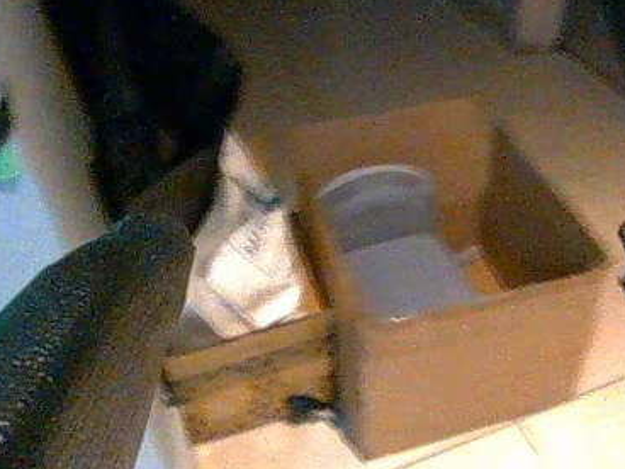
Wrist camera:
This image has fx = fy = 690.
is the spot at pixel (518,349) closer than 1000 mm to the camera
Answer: Yes.
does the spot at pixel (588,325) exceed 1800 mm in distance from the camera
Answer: No.
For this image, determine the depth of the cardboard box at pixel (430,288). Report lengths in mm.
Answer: 900
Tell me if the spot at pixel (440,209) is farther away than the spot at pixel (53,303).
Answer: Yes.
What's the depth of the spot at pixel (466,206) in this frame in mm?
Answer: 1035
